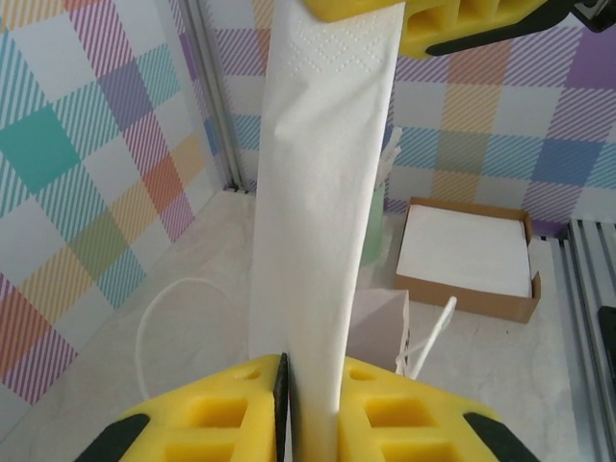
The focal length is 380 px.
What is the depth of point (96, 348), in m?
0.608
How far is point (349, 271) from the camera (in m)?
0.074
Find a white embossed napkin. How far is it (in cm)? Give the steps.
Position in the image: (322, 192)
Edge pixels: (296, 396), (337, 21)
Span in the image = sqrt((337 - 296)**2 + (396 - 21)**2) = 377 px
Physical span ~ 8.4 cm
Distance from the camera = focal length * physical span / span in the image = 380 * 8.4 / 377 = 8.5 cm
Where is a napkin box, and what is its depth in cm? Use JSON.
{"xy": [468, 252], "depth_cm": 62.7}
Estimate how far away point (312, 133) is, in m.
0.084
